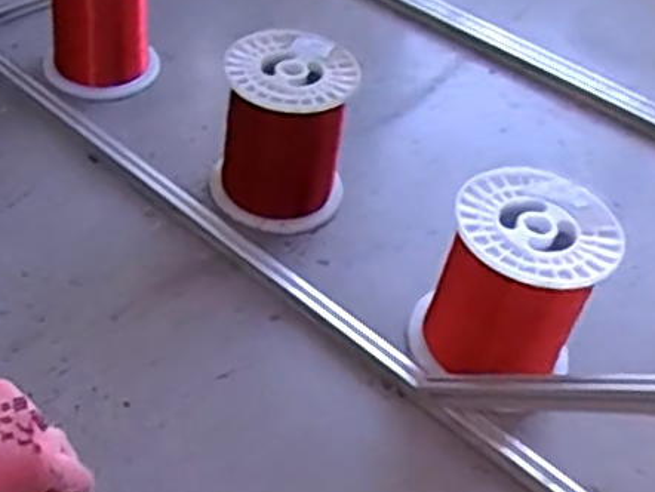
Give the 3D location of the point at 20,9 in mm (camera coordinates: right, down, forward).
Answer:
(-611, -471, 1627)

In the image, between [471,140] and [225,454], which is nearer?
[225,454]

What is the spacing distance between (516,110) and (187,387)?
2.897ft

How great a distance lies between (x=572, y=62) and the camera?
176.1 cm

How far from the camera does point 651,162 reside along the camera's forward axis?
160.2 cm

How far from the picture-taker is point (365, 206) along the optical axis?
4.661 feet

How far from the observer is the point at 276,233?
1.30m

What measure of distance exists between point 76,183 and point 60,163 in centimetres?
5.5

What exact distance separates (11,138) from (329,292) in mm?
593

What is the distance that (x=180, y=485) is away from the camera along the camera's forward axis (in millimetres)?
988

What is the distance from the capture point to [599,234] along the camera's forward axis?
1.05m

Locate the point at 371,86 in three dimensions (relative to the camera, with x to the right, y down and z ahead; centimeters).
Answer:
(8.1, -30.3, 162.5)

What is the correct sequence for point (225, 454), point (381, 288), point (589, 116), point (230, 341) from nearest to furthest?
point (225, 454), point (230, 341), point (381, 288), point (589, 116)

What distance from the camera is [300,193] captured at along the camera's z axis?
1288 millimetres

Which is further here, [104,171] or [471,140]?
[471,140]

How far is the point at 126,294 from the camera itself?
118.2cm

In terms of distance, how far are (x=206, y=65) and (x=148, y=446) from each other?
76.2 centimetres

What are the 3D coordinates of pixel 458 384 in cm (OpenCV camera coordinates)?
(15.6, 16.6, 106.5)

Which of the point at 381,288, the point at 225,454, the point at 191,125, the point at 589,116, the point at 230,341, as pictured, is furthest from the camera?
the point at 589,116

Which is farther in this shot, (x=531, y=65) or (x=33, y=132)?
(x=531, y=65)

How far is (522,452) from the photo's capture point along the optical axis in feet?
3.55

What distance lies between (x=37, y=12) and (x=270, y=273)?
0.82m

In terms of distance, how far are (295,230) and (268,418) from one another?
13.65 inches
